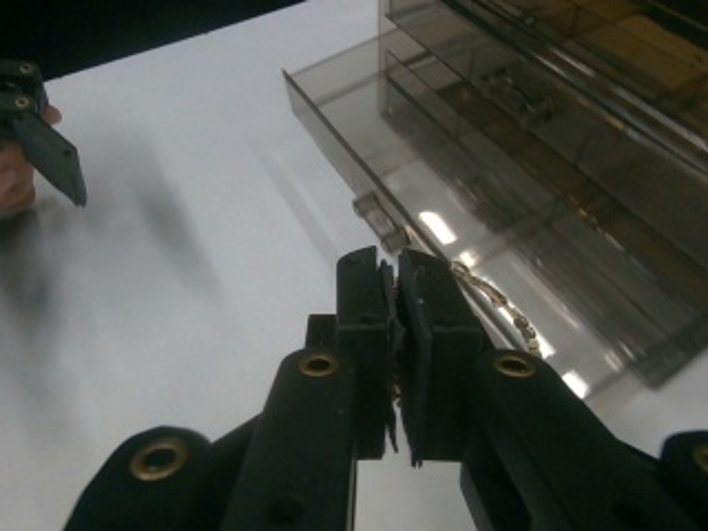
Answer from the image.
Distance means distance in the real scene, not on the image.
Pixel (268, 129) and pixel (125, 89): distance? 0.135 metres
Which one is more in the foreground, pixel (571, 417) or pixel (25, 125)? Pixel (571, 417)
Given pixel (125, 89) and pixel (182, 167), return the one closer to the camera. Pixel (182, 167)
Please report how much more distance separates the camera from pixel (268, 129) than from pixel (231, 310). 0.084 metres
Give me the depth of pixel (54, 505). 0.203 metres
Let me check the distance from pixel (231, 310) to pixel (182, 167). 0.123 metres
